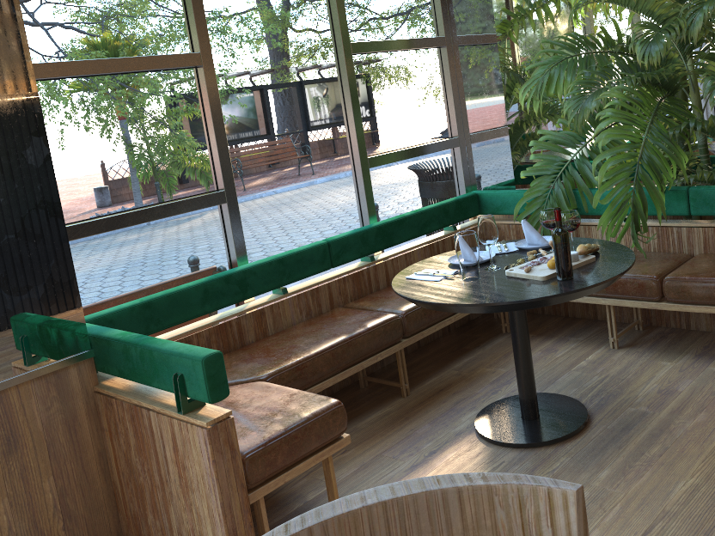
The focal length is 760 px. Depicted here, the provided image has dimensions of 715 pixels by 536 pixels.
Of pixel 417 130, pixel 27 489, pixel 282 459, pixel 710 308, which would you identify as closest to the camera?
pixel 282 459

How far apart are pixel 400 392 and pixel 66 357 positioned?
177cm

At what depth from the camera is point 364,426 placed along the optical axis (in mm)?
3882

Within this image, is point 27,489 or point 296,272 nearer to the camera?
point 27,489

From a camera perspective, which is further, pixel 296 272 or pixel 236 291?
pixel 296 272

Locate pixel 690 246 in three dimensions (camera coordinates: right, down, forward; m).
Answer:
(1.89, -0.11, 4.19)

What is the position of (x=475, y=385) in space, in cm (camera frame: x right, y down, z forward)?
(64, 62, 412)

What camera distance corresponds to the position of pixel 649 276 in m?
3.90

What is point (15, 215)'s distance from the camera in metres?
2.92

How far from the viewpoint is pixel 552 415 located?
3559 mm

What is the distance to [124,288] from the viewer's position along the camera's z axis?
3.70 meters

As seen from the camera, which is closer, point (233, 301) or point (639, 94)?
point (233, 301)

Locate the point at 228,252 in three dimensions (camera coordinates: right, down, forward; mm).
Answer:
(-665, -88, 4070)

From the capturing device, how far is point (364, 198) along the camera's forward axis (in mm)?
4653

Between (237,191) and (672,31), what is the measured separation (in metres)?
2.51

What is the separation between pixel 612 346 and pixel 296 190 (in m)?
2.00

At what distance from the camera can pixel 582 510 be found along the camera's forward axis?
3.00 feet

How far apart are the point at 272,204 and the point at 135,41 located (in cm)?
111

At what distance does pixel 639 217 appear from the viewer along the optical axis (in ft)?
13.4

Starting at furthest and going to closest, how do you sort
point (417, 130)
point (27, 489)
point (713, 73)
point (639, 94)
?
point (417, 130), point (639, 94), point (713, 73), point (27, 489)

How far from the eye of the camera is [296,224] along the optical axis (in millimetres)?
4371

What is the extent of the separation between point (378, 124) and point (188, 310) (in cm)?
177

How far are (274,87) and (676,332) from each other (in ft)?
8.83
